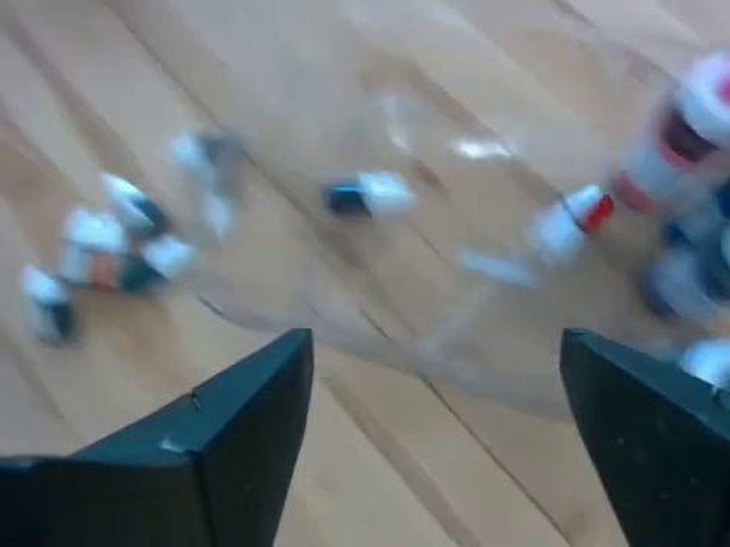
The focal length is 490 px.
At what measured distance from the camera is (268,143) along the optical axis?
31.9 centimetres

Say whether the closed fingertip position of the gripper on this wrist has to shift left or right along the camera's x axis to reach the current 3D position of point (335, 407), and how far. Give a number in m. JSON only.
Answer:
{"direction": "left", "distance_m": 0.035}

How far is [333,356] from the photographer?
0.937 ft

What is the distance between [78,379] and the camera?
1.020ft

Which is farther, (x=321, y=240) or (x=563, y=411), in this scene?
(x=321, y=240)

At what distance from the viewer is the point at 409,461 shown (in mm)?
267

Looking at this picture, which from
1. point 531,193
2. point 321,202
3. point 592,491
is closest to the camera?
point 592,491

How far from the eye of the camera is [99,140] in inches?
13.46

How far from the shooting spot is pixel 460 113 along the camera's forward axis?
30.0 centimetres

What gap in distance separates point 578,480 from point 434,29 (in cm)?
28.1

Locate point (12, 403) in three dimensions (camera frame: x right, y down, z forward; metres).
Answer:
(-0.213, 0.079, 0.315)

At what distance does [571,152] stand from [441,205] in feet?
0.27

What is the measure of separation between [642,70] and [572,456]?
22.9cm

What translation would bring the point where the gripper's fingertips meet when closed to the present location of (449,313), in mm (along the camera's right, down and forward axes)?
(29, 5, 170)

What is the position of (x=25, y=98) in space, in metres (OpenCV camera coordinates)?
(-0.236, -0.122, 0.360)

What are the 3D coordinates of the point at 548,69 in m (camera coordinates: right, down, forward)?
(0.113, -0.126, 0.295)

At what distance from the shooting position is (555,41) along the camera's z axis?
29.7cm

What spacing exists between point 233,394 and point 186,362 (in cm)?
24.3

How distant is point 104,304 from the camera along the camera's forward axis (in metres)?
0.32

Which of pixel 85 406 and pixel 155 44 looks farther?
pixel 155 44

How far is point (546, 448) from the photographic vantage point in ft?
0.84

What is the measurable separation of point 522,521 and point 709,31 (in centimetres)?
30.6

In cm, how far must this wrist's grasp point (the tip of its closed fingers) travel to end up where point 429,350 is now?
17.1

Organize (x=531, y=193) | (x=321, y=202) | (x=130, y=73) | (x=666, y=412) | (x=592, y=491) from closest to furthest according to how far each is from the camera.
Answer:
1. (x=666, y=412)
2. (x=592, y=491)
3. (x=531, y=193)
4. (x=321, y=202)
5. (x=130, y=73)

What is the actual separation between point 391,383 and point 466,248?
0.09m

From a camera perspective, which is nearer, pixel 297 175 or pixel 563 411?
pixel 563 411

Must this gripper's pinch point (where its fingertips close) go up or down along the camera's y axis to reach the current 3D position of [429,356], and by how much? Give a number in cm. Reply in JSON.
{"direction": "down", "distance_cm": 2.8}
